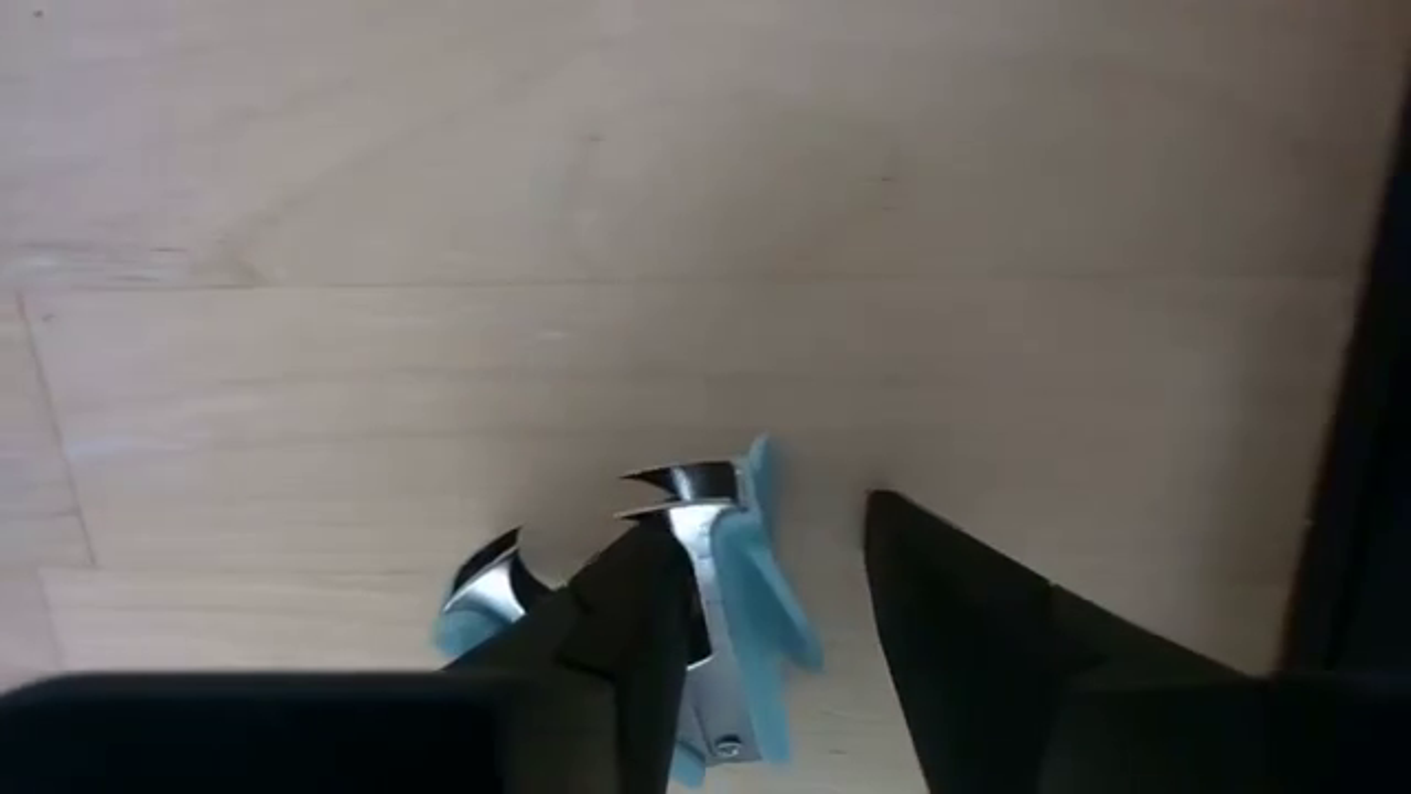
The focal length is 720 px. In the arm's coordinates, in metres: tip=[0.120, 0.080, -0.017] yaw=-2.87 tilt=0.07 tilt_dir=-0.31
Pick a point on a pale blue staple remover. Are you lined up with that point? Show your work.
Pale blue staple remover: pixel (739, 607)
Where the gripper would land: (776, 524)
Gap right in the image ≈ -0.006 m
Gap up in the image ≈ -0.010 m
Image right, in the arm's axes = (cos(yaw), sin(yaw)) = (cos(-2.87), sin(-2.87)) = (-0.963, -0.268)
Image up, in the arm's axes = (-sin(yaw), cos(yaw)) = (0.268, -0.963)
Move = gap right * image right + gap up * image up = -0.006 * (-0.963, -0.268) + (-0.010) * (0.268, -0.963) = (0.003, 0.011) m
Goal = tip + move = (0.120, 0.080) + (0.003, 0.011) = (0.123, 0.091) m
Length of the move = sqrt(0.003^2 + 0.011^2) = 0.011 m
Lined up (within 0.02 m)? 0.011 < 0.02, so yes
